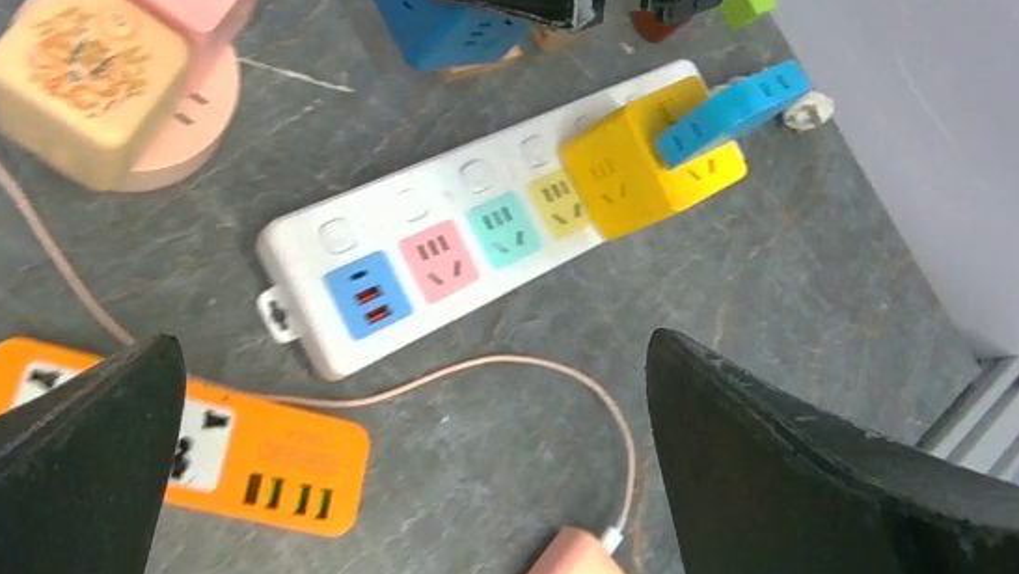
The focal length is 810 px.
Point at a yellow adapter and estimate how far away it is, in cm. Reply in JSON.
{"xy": [82, 64], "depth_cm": 29.3}
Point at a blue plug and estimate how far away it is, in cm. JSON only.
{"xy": [736, 110], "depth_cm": 34.7}
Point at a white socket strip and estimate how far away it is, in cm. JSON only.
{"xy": [412, 248], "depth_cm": 39.2}
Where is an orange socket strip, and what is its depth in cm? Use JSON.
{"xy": [269, 459], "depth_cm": 33.8}
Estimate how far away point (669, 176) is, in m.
0.391
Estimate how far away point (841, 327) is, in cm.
54.1
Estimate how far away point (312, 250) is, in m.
0.370
